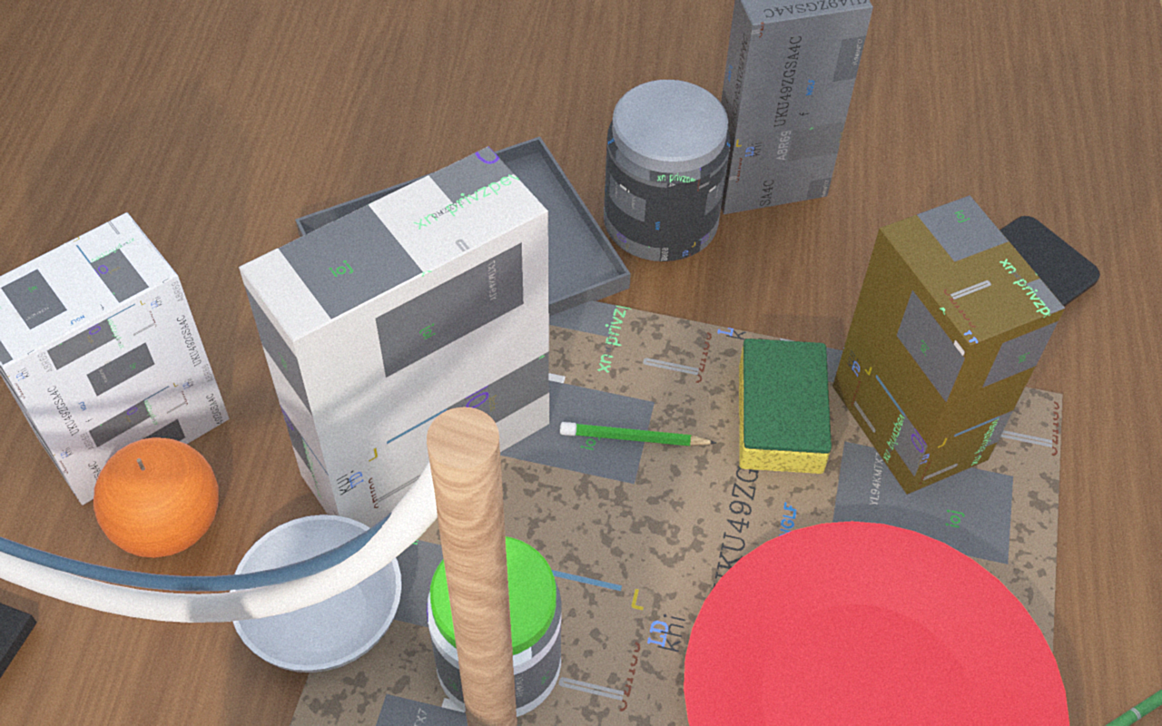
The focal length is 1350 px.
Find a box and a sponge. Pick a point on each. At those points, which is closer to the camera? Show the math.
Box: at (407, 328), depth ~ 72.5 cm
Sponge: at (783, 406), depth ~ 87.3 cm
Depths: 72.5 < 87.3
Closer to the camera: box
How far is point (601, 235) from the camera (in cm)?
98.0
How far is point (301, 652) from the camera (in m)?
0.797
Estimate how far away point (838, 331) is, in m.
0.952
